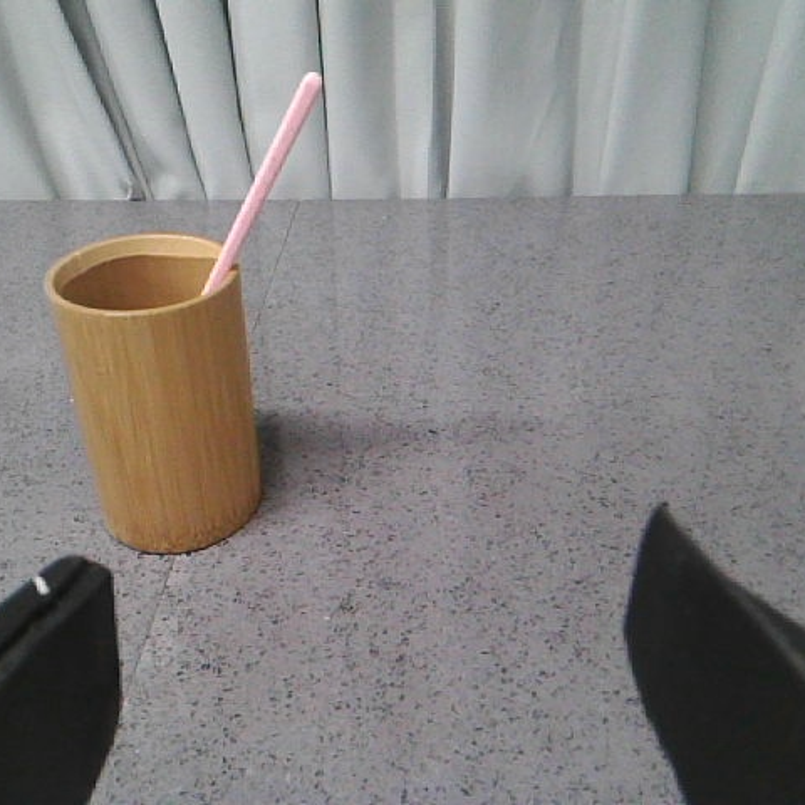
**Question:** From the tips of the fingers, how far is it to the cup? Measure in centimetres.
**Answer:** 23.7 centimetres

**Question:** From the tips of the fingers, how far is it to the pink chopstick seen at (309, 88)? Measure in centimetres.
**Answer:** 24.5 centimetres

